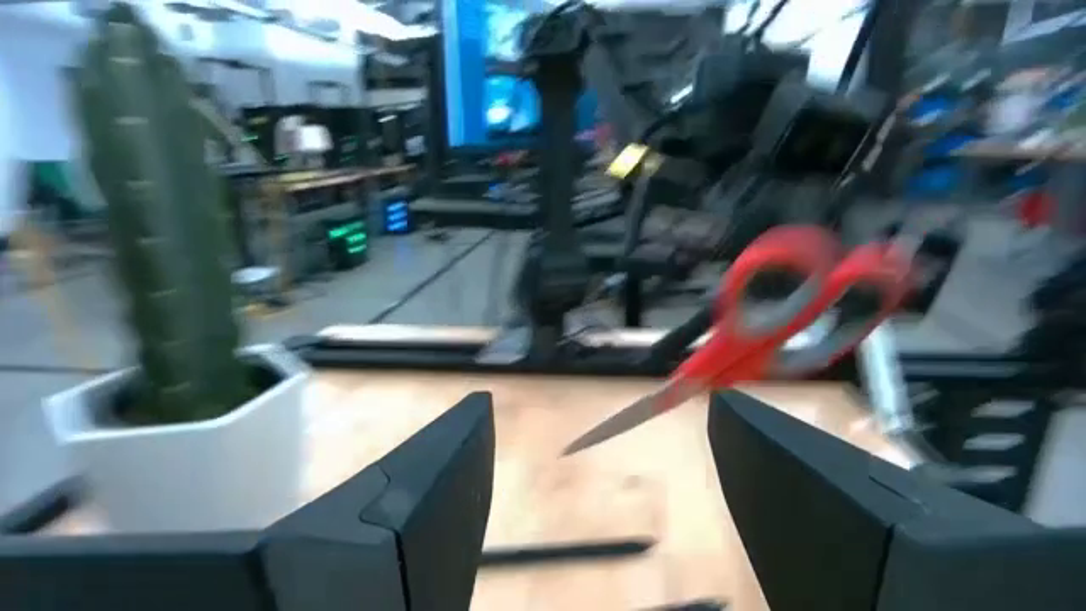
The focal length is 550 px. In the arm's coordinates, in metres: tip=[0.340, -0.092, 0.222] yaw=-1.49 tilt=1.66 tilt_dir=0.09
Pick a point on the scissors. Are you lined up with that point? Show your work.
Scissors: at (781, 314)
Where the gripper would land if lowered vertically: below the image
Gap right in the image ≈ 0.087 m
Gap up in the image ≈ 0.122 m
Image right, in the arm's axes = (cos(yaw), sin(yaw)) = (cos(-1.49), sin(-1.49)) = (0.081, -0.997)
Image up, in the arm's axes = (-sin(yaw), cos(yaw)) = (0.997, 0.081)
Move = gap right * image right + gap up * image up = 0.087 * (0.081, -0.997) + 0.122 * (0.997, 0.081) = (0.129, -0.077) m
Target = tip + move = (0.340, -0.092) + (0.129, -0.077) = (0.469, -0.169) m
Length of the move = sqrt(0.129^2 + (-0.077)^2) = 0.150 m
Lined up (within 0.02 m)? 0.150 >= 0.02, so no
